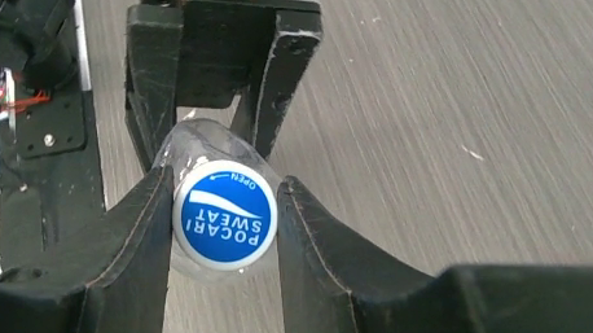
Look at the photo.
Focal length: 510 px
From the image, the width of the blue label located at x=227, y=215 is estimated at 1 inch.
